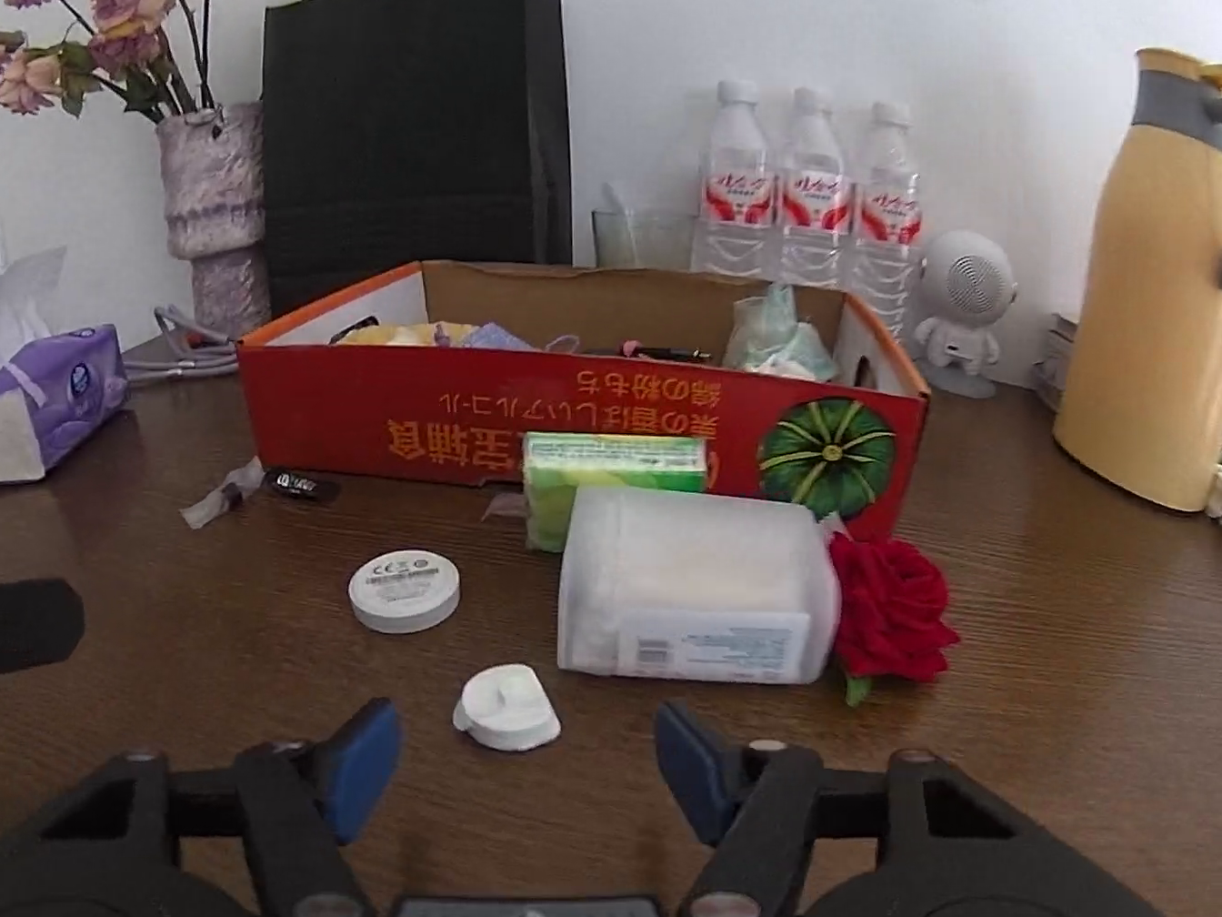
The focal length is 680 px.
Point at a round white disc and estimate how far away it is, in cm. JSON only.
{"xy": [405, 591], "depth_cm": 23.9}
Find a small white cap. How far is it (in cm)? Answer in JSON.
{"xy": [507, 710], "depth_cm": 19.1}
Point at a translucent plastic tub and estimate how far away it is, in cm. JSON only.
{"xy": [696, 595], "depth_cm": 18.9}
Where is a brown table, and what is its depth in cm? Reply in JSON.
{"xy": [1028, 534], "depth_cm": 27.9}
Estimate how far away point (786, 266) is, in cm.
47.5
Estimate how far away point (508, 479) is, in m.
0.31
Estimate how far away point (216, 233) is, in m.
0.53
